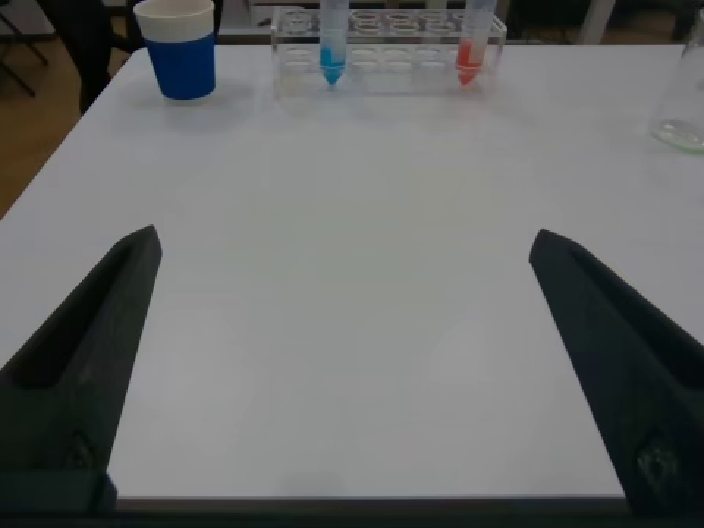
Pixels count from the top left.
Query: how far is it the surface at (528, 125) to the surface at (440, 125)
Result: My estimate is 0.089 meters.
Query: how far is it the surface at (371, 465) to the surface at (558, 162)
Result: My estimate is 0.331 meters.
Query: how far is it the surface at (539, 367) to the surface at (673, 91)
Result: My estimate is 0.331 meters.
